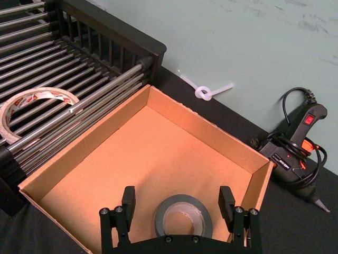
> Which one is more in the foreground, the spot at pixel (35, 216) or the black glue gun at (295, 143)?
The closer one is the spot at pixel (35, 216).
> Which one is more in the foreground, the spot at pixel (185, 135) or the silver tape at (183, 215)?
The closer one is the silver tape at (183, 215).
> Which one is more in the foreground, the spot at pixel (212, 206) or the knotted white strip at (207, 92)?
The closer one is the spot at pixel (212, 206).
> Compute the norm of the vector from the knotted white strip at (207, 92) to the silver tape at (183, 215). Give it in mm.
Close to 214 millimetres.
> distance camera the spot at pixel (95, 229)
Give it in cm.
Around 20.9 centimetres.
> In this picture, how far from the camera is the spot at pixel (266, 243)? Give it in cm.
Close to 23.6 centimetres.
